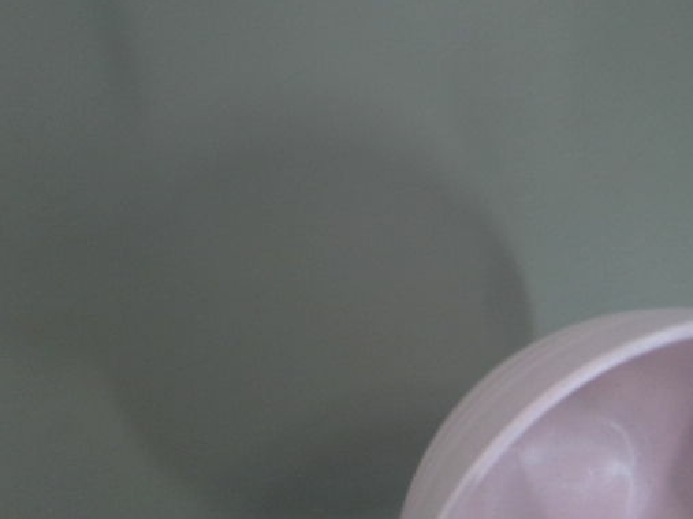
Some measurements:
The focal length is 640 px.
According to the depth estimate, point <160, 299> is twenty-one centimetres from the camera.
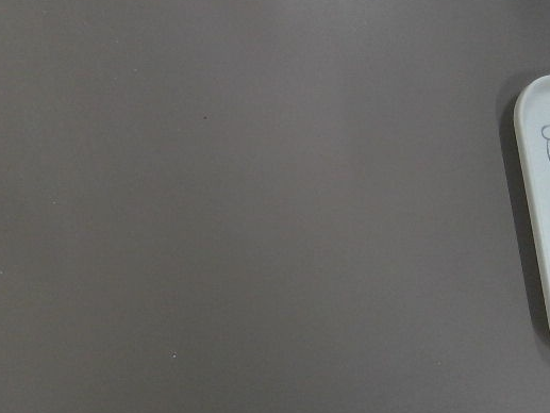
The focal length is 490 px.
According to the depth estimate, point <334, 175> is thirty-five centimetres from the camera.
